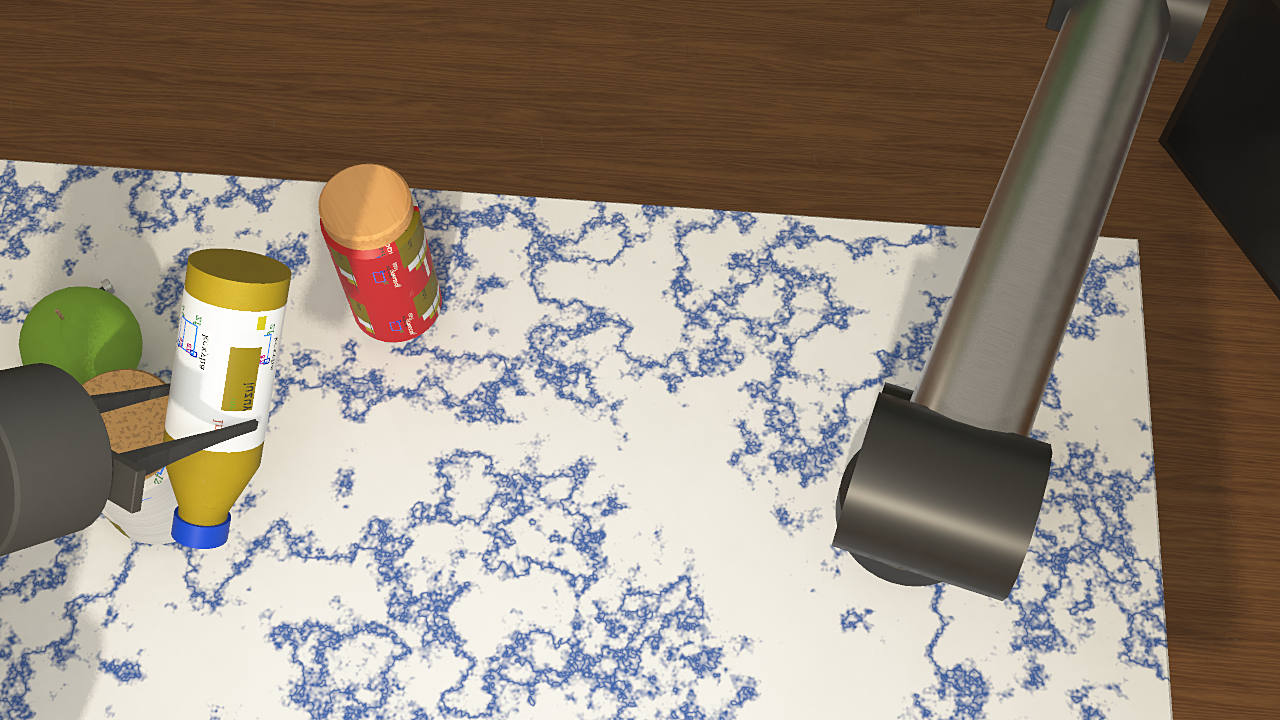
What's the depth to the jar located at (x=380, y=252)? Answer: Around 95 cm.
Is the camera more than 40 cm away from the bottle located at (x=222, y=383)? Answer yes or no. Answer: Yes
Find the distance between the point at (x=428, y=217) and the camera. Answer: It's roughly 111 cm from the lens.
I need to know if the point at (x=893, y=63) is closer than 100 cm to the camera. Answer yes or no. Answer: No
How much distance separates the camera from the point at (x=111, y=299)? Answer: The camera is 101 cm from the point at (x=111, y=299).
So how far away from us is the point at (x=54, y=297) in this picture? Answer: About 100 cm from the camera.
